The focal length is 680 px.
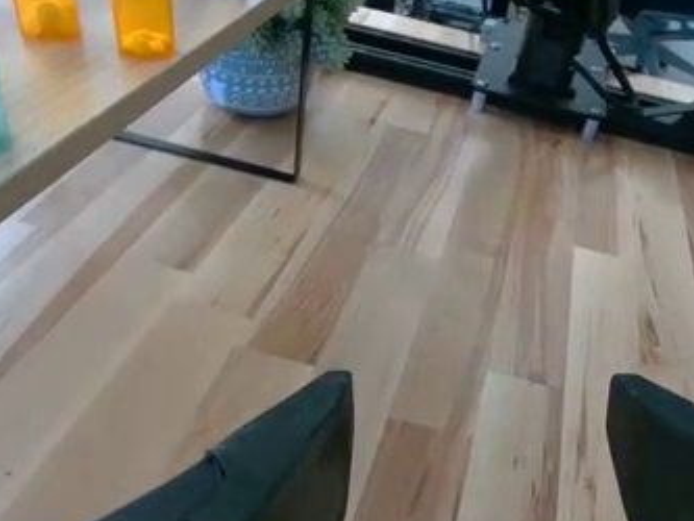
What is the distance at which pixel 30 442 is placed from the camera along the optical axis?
311 millimetres

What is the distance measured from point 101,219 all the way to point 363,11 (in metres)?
0.475

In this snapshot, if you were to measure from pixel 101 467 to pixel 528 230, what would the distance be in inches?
12.45

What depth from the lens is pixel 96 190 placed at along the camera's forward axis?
46.7 cm

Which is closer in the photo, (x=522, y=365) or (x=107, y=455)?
(x=107, y=455)

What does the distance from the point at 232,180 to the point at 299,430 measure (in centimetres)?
42.8

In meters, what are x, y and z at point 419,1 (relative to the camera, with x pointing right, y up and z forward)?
(0.294, 1.019, 2.679)

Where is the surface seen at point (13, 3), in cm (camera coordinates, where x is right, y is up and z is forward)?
(-13.1, 10.2, 28.9)

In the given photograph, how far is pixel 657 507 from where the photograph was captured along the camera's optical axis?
8.2cm

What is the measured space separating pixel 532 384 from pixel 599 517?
83mm

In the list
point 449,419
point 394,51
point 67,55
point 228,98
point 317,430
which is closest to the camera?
point 317,430

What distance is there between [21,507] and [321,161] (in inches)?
12.55

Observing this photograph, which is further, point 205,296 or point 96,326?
point 205,296

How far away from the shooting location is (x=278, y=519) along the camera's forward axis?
0.066 m

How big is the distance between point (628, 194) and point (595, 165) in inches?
1.87

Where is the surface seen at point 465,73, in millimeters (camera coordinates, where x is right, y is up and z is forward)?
(116, 179, 647)

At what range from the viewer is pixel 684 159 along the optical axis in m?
0.595

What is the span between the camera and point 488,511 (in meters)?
0.296

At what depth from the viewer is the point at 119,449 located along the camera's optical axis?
0.311m

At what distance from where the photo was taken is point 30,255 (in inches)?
16.18

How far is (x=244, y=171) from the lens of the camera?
1.653 feet

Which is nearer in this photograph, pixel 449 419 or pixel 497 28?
pixel 449 419

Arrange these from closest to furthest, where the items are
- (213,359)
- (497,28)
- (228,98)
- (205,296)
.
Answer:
(213,359) < (205,296) < (228,98) < (497,28)
